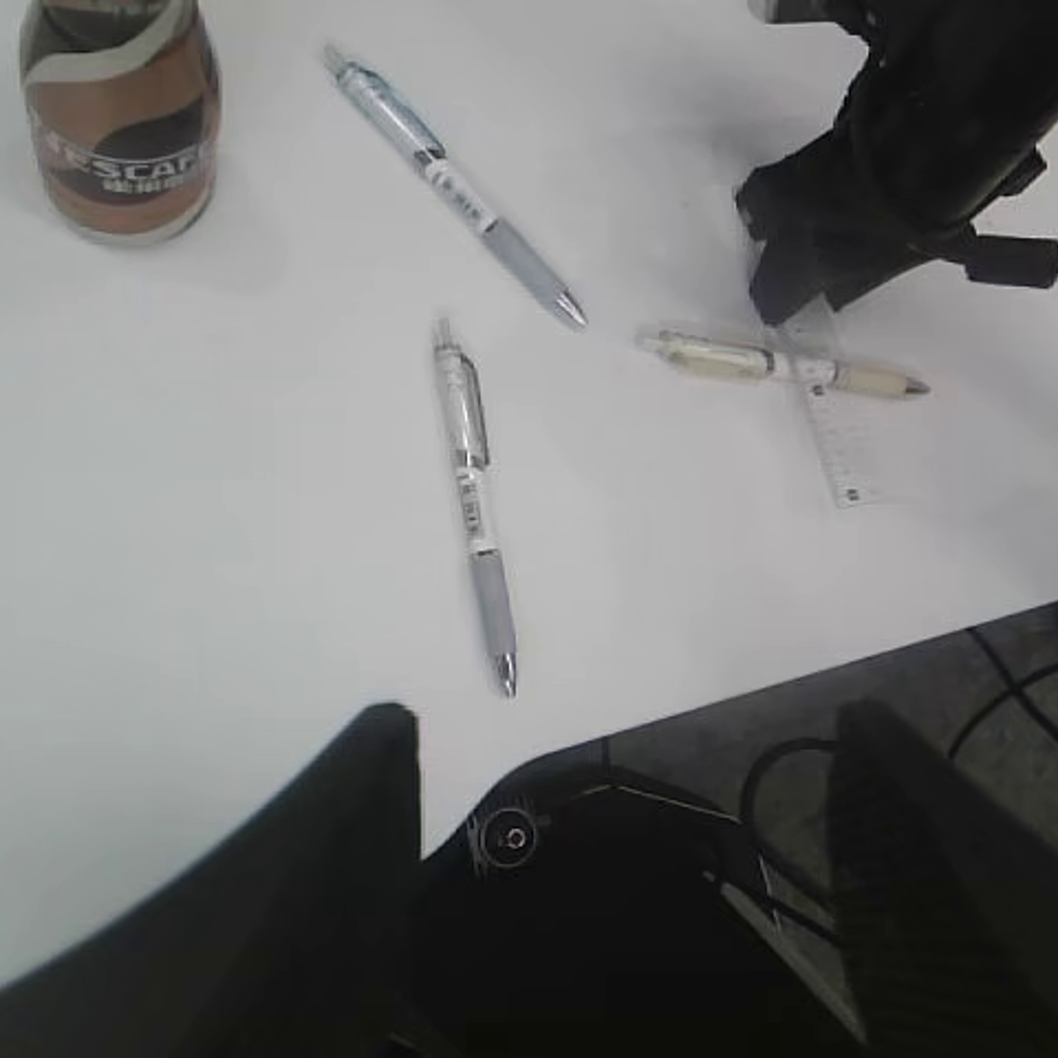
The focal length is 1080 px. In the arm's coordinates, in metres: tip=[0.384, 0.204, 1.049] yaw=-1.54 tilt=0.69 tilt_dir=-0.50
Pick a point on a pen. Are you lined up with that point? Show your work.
Pen: pixel (364, 87)
Where the gripper would land, going straight down: (300, 742)
Error right in the picture ≈ 0.008 m
Error up in the picture ≈ 0.256 m
Picture right, in the arm's axes = (cos(yaw), sin(yaw)) = (cos(-1.54), sin(-1.54)) = (0.031, -1.000)
Picture up, in the arm's axes = (-sin(yaw), cos(yaw)) = (1.000, 0.031)
Move = error right · picture right + error up · picture up = 0.008 · (0.031, -1.000) + 0.256 · (1.000, 0.031) = (0.256, 0.000) m
New position = tip + move = (0.384, 0.204) + (0.256, 0.000) = (0.640, 0.204) m
Distance to move = √(0.256² + 0.000²) = 0.256 m
Lined up (within 0.02 m)? 0.256 ≥ 0.02, so no
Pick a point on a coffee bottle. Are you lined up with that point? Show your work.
Coffee bottle: pixel (117, 71)
Where the gripper would land, going straight down: (300, 742)
Error right in the picture ≈ -0.073 m
Error up in the picture ≈ 0.182 m
Picture right, in the arm's axes = (cos(yaw), sin(yaw)) = (cos(-1.54), sin(-1.54)) = (0.031, -1.000)
Picture up, in the arm's axes = (-sin(yaw), cos(yaw)) = (1.000, 0.031)
Move = error right · picture right + error up · picture up = -0.073 · (0.031, -1.000) + 0.182 · (1.000, 0.031) = (0.180, 0.079) m
New position = tip + move = (0.384, 0.204) + (0.180, 0.079) = (0.564, 0.283) m
Distance to move = √(0.180² + 0.079²) = 0.197 m
Lined up (within 0.02 m)? 0.197 ≥ 0.02, so no
